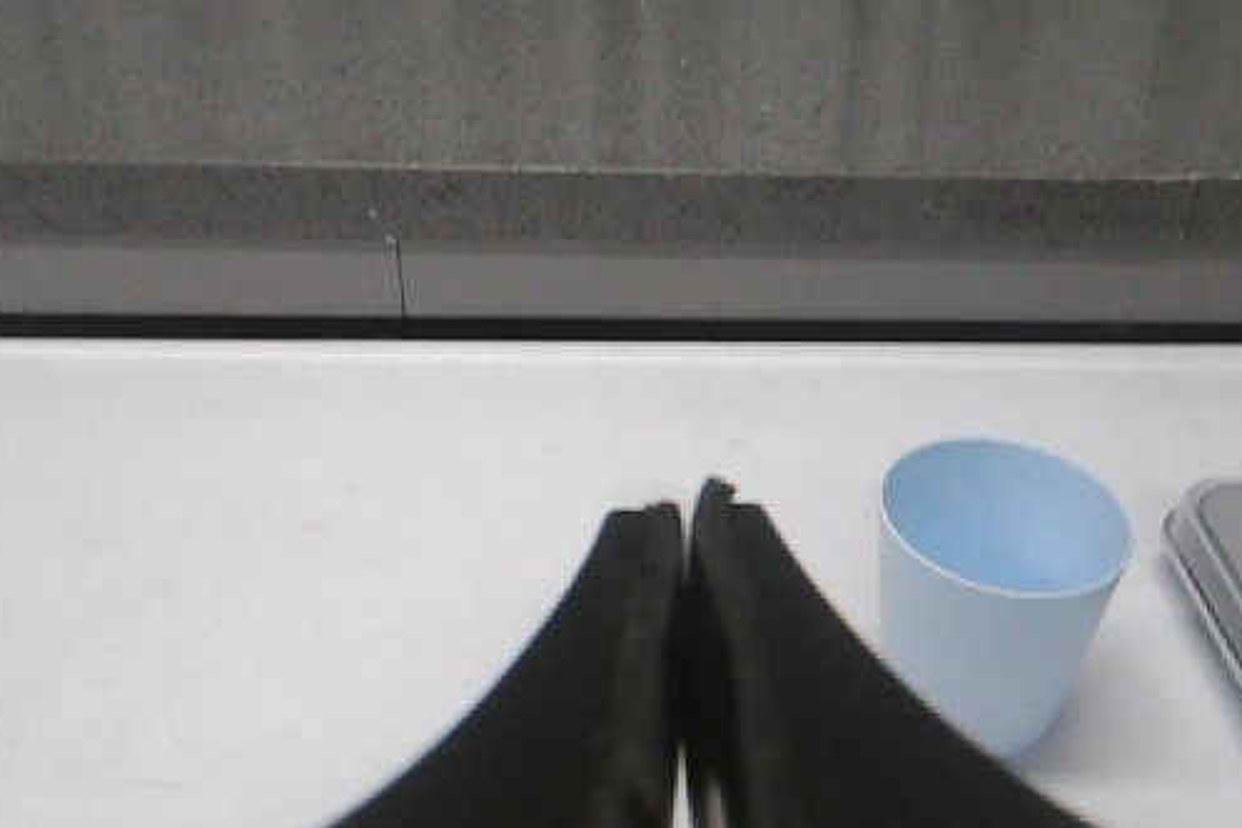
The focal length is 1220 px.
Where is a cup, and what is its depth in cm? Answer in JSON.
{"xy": [1006, 547], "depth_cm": 42.1}
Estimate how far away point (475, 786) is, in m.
0.070
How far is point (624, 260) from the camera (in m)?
0.593
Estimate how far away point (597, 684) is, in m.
0.084
